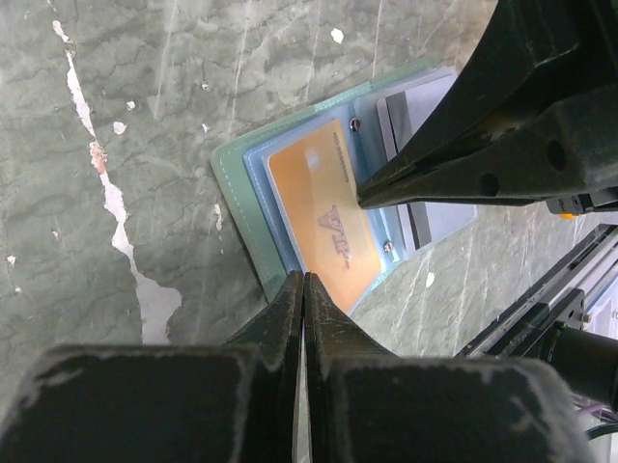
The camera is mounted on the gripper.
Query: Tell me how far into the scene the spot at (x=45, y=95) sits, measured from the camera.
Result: Depth: 4.4 inches.
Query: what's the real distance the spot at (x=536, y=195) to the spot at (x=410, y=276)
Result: 5.4 inches
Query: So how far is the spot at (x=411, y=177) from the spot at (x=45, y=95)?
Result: It's about 5.2 inches.
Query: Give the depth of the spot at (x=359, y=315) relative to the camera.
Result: About 8.4 inches from the camera.
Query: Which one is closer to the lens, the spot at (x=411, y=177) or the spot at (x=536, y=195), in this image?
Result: The spot at (x=536, y=195) is nearer the lens.
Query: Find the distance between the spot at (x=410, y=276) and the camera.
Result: The depth is 9.4 inches.
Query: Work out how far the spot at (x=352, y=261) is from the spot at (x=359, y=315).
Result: Best guess: 1.6 inches.
